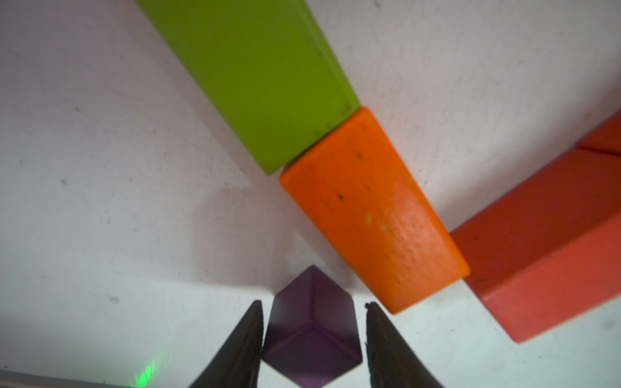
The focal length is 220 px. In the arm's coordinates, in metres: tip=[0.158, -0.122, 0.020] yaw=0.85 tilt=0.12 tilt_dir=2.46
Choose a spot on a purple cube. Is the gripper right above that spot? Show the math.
Purple cube: pixel (312, 335)
Going straight down, the gripper lands at: (311, 313)
Offset right in the image ≈ 0.000 m
Offset up in the image ≈ 0.006 m (measured parallel to the ground, though from here the point appears below the landing spot)
Image right, in the arm's axes = (cos(yaw), sin(yaw)) = (cos(0.85), sin(0.85)) = (0.660, 0.751)
Image up, in the arm's axes = (-sin(yaw), cos(yaw)) = (-0.751, 0.660)
Move = offset right × image right + offset up × image up = 0.000 × (0.660, 0.751) + 0.006 × (-0.751, 0.660) = (-0.005, 0.004) m
Target = tip + move = (0.158, -0.122) + (-0.005, 0.004) = (0.153, -0.118) m
Length of the move = √((-0.005)² + 0.004²) = 0.006 m
Lined up (within 0.02 m)? 0.006 < 0.02, so yes
